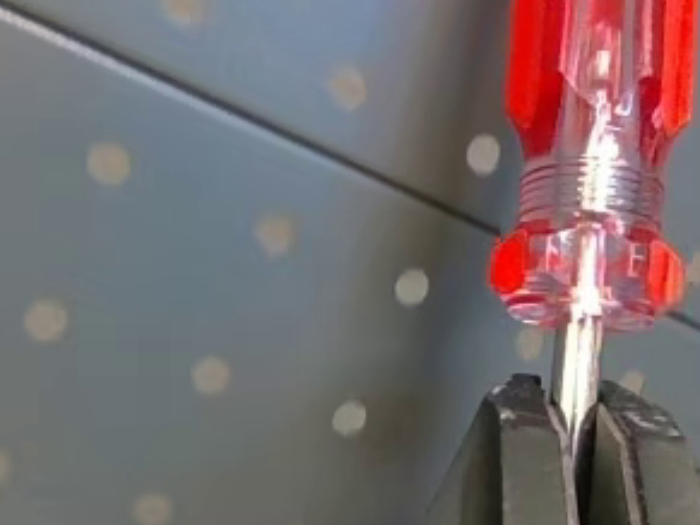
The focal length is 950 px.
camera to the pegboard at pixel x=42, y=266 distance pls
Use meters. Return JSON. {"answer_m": 0.145}
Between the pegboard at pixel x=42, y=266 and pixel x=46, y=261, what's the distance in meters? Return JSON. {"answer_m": 0.001}
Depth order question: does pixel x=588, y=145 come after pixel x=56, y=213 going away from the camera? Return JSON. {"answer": false}
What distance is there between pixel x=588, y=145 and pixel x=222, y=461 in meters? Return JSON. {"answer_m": 0.081}
